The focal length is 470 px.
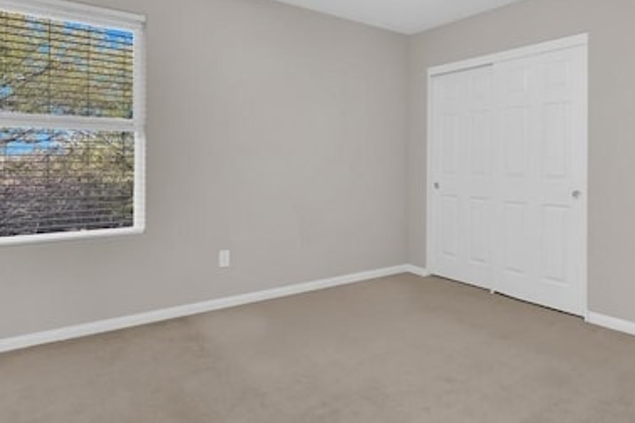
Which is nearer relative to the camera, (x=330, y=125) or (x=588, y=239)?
(x=588, y=239)

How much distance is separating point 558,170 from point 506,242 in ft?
2.56

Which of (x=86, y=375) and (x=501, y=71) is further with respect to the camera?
(x=501, y=71)

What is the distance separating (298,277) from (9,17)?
2807 millimetres

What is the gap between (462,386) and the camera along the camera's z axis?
2495 mm

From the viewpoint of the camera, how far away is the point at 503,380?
2.56m

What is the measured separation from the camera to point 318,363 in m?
2.80

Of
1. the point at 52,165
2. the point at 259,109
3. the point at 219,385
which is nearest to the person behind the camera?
the point at 219,385

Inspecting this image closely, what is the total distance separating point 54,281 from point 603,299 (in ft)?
12.2

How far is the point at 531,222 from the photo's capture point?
151 inches

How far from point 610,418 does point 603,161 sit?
1.86 m

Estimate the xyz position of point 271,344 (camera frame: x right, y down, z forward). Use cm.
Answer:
(-28, 82, 308)

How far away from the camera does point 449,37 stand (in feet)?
14.3

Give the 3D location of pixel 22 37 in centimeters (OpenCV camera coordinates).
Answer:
(-181, -108, 291)

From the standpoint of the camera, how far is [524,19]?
368cm

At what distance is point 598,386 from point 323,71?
310 cm

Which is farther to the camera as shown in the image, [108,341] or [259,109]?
[259,109]

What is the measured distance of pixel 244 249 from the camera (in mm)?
3902

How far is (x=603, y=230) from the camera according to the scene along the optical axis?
11.0 feet

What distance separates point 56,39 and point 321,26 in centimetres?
213

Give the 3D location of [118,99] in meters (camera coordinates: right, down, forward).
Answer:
(-1.36, -0.78, 3.26)

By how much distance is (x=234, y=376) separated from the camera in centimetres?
263

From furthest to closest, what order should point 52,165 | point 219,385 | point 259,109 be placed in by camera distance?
point 259,109 > point 52,165 > point 219,385
